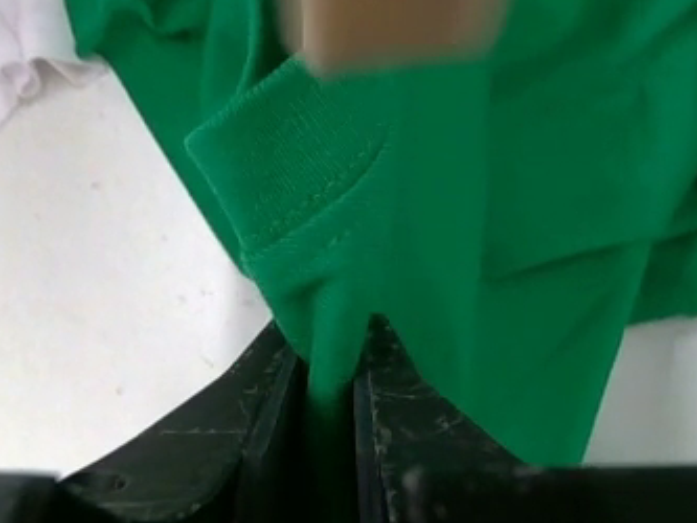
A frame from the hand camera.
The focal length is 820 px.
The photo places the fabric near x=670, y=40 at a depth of 254 millimetres.
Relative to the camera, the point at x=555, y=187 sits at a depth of 255 millimetres.
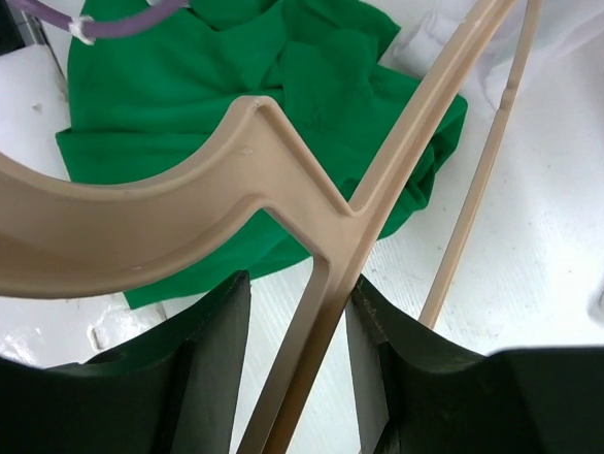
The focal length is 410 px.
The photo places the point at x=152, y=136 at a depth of 297 millimetres.
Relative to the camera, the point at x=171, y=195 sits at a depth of 83 millimetres.
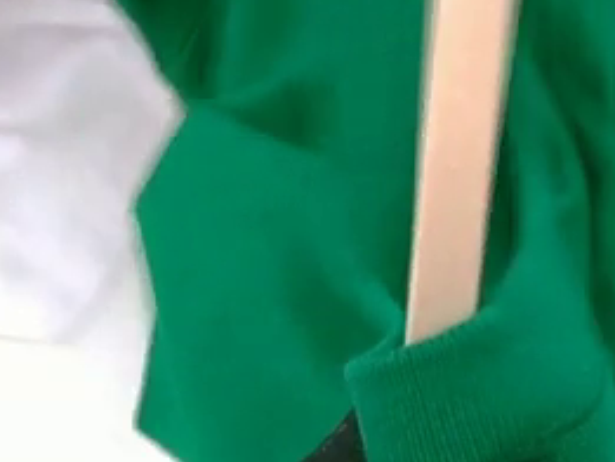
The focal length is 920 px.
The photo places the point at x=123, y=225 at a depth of 351 millimetres.
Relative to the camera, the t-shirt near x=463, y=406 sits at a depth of 90 millimetres.
